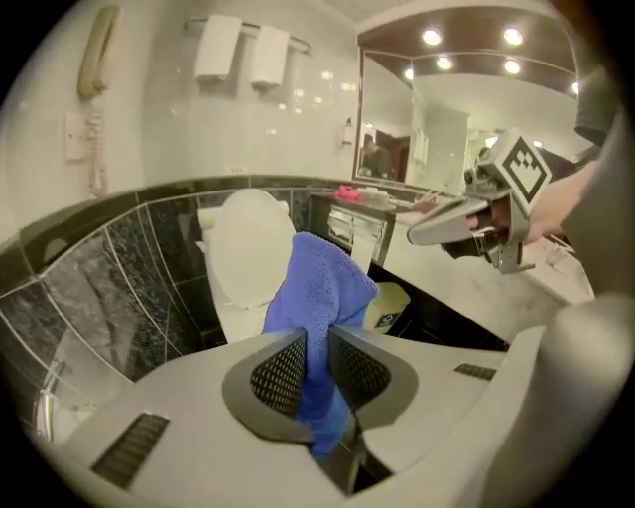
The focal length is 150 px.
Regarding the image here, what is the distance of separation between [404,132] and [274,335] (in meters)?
1.315

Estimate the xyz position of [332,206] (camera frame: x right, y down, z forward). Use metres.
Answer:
(0.096, -0.226, 0.732)

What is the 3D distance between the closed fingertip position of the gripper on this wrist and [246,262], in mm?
503

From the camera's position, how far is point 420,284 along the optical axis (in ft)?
1.542

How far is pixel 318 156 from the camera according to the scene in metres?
0.777

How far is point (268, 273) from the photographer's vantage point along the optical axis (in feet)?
1.951

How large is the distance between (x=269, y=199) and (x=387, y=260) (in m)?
0.519

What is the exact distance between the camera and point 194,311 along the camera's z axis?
2.301 ft

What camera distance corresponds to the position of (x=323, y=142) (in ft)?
2.469

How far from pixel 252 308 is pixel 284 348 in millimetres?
570

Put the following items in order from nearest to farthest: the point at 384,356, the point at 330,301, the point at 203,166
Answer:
the point at 384,356
the point at 330,301
the point at 203,166

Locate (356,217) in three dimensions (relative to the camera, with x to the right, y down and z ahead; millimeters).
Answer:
(188, -149, 632)

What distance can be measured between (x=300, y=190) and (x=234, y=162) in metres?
0.369

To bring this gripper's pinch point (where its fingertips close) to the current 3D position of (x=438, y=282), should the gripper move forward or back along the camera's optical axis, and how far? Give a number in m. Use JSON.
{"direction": "forward", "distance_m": 0.302}

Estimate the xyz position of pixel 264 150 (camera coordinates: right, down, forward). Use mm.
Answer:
(-230, -476, 605)

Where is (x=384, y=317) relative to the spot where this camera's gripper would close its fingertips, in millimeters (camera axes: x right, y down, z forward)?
(401, 331, 668)

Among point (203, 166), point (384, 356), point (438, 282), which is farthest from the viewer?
point (203, 166)

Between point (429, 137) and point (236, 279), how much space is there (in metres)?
1.892

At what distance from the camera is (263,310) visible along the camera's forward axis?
1.842 feet

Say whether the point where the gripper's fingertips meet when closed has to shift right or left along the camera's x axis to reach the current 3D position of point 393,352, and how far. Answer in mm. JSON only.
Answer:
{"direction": "right", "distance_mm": 31}

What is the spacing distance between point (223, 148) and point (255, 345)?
0.740 m

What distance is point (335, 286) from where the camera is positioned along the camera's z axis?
106 mm

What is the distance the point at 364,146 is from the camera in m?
0.883

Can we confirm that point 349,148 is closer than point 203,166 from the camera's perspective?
No

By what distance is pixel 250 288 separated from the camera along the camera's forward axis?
561 mm

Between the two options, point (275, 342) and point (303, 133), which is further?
point (303, 133)

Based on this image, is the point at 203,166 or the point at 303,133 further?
the point at 303,133
